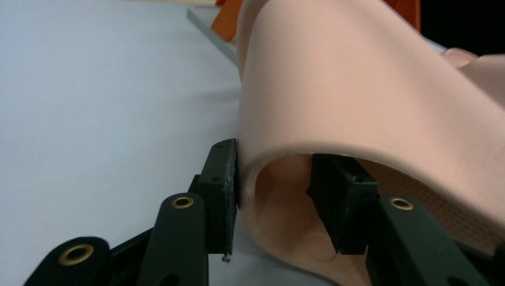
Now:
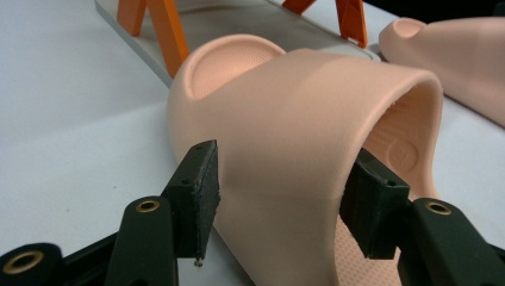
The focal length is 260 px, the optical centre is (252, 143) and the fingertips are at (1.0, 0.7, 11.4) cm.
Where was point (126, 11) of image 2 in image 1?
[223, 20]
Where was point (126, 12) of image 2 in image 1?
[223, 21]
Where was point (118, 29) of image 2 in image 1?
[209, 34]
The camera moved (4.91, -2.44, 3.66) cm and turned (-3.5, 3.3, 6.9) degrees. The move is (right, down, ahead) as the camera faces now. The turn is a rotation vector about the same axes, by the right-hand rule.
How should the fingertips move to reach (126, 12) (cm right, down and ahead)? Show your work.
Match in image 1: (223, 21)
Lens distortion: small
Corrected for the turn = (223, 21) rotated by (3.5, -3.3, -6.9) degrees = (191, 5)
Shift in x = 191 − 126 = 65 px
Pixels from centre = 191 − 252 = -61 px
Depth = (focal length × move right − pixels from centre × move ahead) ÷ shift = (260 × 4.91 − (-61) × 3.66) ÷ 65 = (1276.6 − (-223.26)) ÷ 65 = 1499.86 ÷ 65 = 23.1 cm
Right of the camera ≈ -11.3 cm
Down from the camera ≈ -11.8 cm
Offset = (right, down, depth) − fingertips = (-11.3, -11.8, 23.1) − (1.0, 0.7, 11.4) = (-12.3, -12.5, 11.7) cm
Is that point where the fingertips would close? no
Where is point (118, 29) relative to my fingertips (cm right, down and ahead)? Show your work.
Match in image 1: (209, 34)
Lens distortion: small
Corrected for the turn = (209, 34) rotated by (3.5, -3.3, -6.9) degrees = (178, 20)
Shift in x = 178 − 118 = 60 px
Pixels from centre = 178 − 252 = -74 px
Depth = (focal length × move right − pixels from centre × move ahead) ÷ shift = (260 × 4.91 − (-74) × 3.66) ÷ 60 = (1276.6 − (-270.84)) ÷ 60 = 1547.44 ÷ 60 = 25.8 cm
Right of the camera ≈ -13.5 cm
Down from the camera ≈ -11.5 cm
Offset = (right, down, depth) − fingertips = (-13.5, -11.5, 25.8) − (1.0, 0.7, 11.4) = (-14.5, -12.2, 14.4) cm
Is that point where the fingertips would close? no
